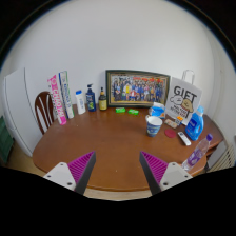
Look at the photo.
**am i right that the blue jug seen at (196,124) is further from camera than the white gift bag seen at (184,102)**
No

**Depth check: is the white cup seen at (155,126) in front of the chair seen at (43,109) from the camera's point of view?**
Yes

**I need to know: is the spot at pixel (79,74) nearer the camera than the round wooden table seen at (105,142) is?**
No

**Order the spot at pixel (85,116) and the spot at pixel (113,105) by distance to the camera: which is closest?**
spot at pixel (85,116)

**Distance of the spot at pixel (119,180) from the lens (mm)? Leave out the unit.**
321

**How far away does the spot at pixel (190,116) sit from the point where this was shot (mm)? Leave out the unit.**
570

